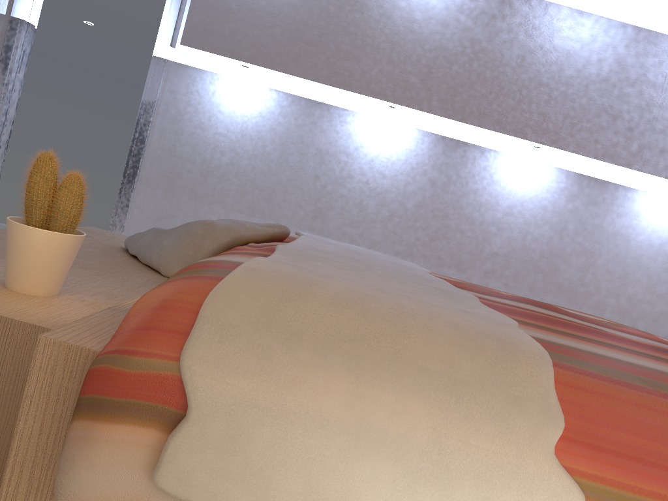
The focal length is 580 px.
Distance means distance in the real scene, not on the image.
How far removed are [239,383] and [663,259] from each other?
3.85 m

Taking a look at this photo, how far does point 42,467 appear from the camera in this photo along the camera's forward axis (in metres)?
0.74

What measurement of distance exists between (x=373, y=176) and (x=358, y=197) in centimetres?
17

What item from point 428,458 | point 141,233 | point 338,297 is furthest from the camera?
point 141,233

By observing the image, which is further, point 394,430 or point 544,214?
point 544,214

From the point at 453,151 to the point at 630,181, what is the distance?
117cm

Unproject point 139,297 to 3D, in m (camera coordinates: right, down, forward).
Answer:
(-0.37, 0.09, 1.10)

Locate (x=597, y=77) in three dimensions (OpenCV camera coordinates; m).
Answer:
(1.59, -1.05, 3.50)

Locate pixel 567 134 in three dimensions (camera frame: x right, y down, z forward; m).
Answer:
(1.42, -0.71, 3.52)

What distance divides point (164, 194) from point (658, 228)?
323 cm

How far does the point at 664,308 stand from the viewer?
3804 mm

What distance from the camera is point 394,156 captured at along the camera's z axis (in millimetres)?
3747

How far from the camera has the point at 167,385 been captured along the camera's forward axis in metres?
0.68

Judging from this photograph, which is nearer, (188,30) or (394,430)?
(394,430)

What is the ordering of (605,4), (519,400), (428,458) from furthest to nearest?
(605,4) > (519,400) > (428,458)

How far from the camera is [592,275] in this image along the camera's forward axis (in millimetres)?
3793

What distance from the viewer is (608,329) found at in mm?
1819

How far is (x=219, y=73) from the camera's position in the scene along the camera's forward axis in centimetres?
372

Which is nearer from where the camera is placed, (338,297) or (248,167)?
(338,297)

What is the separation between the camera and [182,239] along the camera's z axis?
1.76 m

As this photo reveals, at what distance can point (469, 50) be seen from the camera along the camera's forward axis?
3495mm

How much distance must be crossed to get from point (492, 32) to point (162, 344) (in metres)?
3.35

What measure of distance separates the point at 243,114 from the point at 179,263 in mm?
2227
